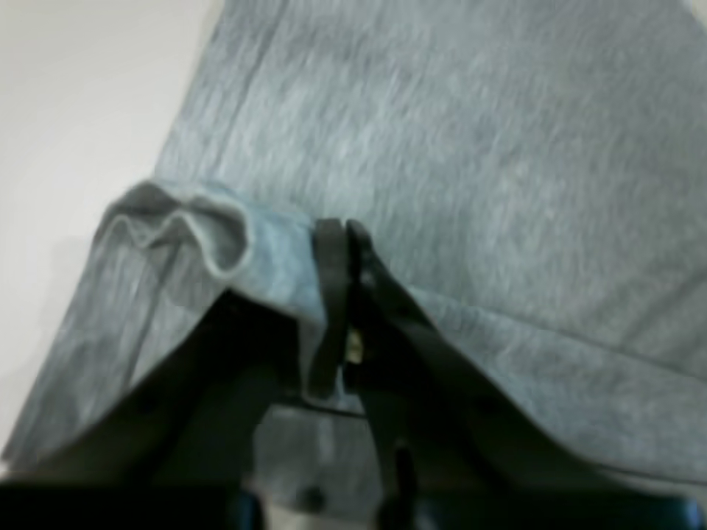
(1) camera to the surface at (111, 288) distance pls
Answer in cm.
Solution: 11.8
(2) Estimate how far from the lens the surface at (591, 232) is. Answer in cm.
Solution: 23.3
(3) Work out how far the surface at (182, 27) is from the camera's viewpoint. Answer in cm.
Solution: 15.7
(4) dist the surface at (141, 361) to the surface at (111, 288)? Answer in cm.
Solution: 2.4
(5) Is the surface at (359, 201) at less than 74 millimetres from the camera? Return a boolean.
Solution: False
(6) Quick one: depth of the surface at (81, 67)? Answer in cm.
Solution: 13.8
